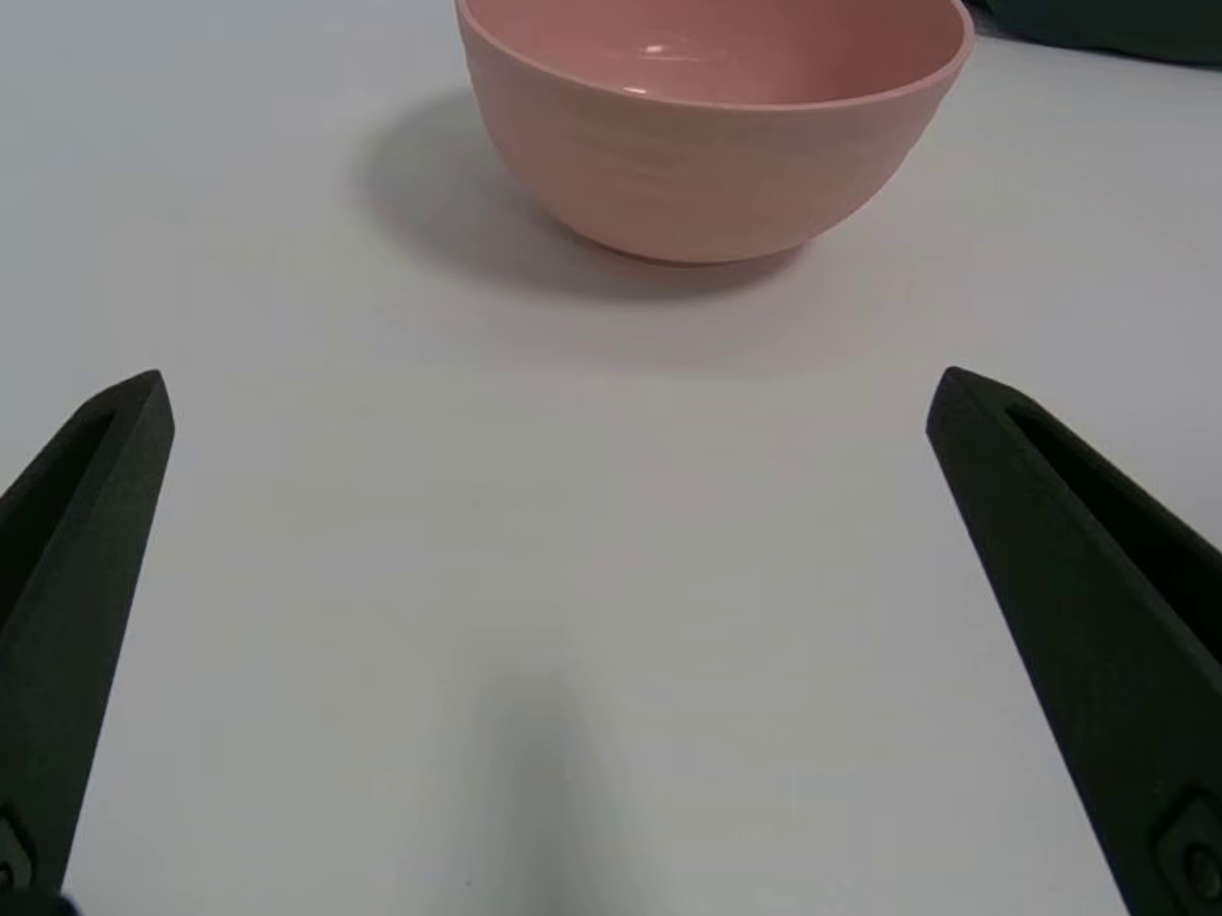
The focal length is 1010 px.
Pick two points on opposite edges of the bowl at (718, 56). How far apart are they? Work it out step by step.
Physical span ≈ 12.6 cm
Opposite edges: (473, 90), (946, 90)
Span in pixels = 946 − 473 = 473 px
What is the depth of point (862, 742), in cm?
20.0
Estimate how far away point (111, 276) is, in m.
0.32
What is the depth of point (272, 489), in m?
0.25
